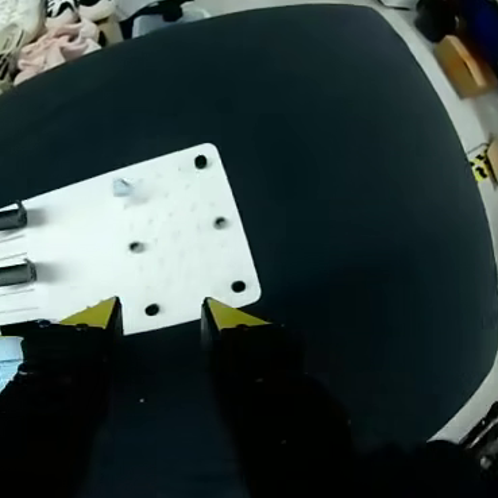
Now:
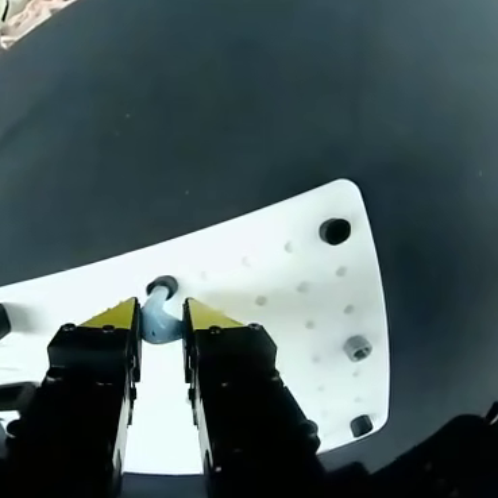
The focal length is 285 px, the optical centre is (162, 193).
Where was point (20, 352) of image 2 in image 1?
[30, 241]
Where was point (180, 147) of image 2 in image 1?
[136, 129]
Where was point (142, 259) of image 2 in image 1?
[108, 176]
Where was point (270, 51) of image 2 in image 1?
[183, 90]
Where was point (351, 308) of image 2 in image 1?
[214, 202]
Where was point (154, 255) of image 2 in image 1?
[114, 174]
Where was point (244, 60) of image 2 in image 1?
[170, 93]
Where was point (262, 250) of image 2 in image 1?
[168, 170]
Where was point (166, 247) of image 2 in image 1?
[125, 169]
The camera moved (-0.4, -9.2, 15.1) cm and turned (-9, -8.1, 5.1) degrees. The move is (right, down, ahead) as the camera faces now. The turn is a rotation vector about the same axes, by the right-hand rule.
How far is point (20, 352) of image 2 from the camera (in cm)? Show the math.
Same point in image 1: (30, 241)
Lens distortion: too large to triangulate
Depth ≈ 15.5 cm
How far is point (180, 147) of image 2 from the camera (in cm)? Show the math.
Same point in image 1: (136, 129)
Lens distortion: small
Without the rotation = (136, 129) rotated by (9, 8.1, -5.1) degrees = (168, 81)
Parallax in y = 81 - 147 = -66 px
Pixels from centre = 81 - 193 = -112 px
Depth = (focal length * move down - pixels from centre * move ahead) / parallax = (285 * (-9.2) - (-112) * 15.1) / (-66) = (-2622 - (-1691.2)) / (-66) = -930.8 / (-66) = 14.1 cm
